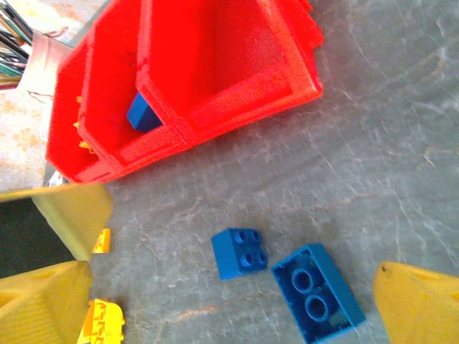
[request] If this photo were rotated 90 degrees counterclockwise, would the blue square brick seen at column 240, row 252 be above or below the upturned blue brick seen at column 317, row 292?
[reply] below
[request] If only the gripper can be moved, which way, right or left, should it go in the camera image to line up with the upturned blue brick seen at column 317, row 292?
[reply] right
